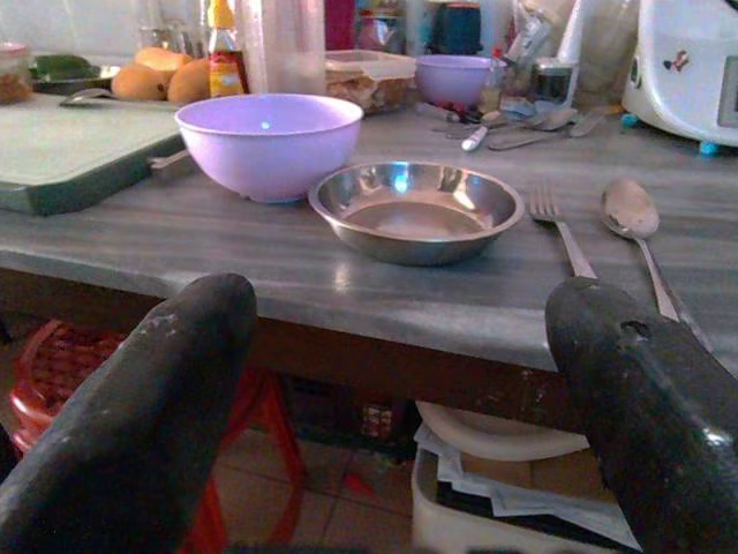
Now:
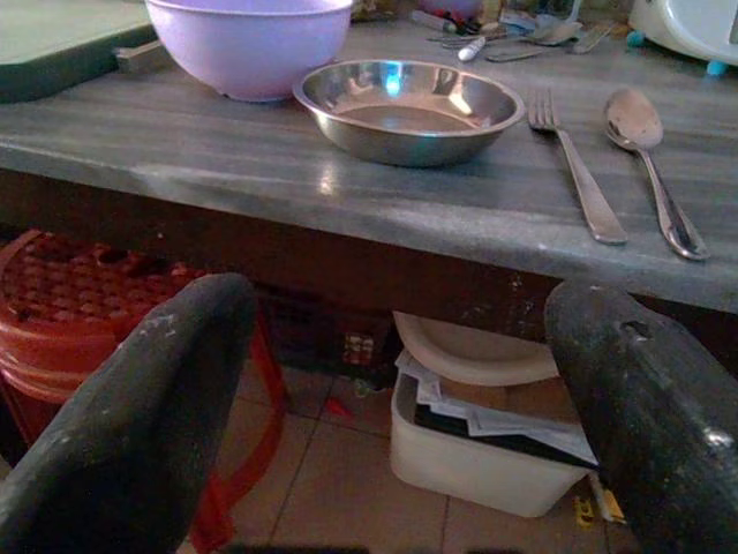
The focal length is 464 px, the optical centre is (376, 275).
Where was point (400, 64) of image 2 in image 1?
[407, 163]
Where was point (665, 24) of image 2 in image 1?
[654, 109]
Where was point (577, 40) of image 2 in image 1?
[573, 124]
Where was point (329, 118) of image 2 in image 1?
[341, 226]
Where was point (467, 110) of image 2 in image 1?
[471, 206]
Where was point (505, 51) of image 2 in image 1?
[506, 138]
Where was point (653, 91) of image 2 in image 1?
[648, 173]
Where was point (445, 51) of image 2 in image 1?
[449, 141]
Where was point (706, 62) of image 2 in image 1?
[698, 142]
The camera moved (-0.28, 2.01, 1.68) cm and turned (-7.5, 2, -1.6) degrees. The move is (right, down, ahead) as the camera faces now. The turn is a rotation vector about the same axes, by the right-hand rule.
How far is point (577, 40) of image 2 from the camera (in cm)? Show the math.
Match in image 1: (573, 124)
Lens distortion: small
Without the rotation = (573, 124) rotated by (7.5, -2, 1.6) degrees = (569, 62)
Shift in y = 62 - 40 = 22 px
Pixels from centre = 62 - 275 = -213 px
Depth = (focal length * move down - pixels from centre * move ahead) / shift = (464 * 2.01 - (-213) * 1.68) / 22 = (932.64 - (-357.84)) / 22 = 1290.48 / 22 = 58.7 cm
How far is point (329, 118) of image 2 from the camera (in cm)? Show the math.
Match in image 1: (341, 226)
Lens distortion: small
Without the rotation = (341, 226) rotated by (7.5, -2, 1.6) degrees = (326, 162)
Shift in y = 162 - 118 = 44 px
Pixels from centre = 162 - 275 = -113 px
Depth = (focal length * move down - pixels from centre * move ahead) / shift = (464 * 2.01 - (-113) * 1.68) / 44 = (932.64 - (-189.84)) / 44 = 1122.48 / 44 = 25.5 cm
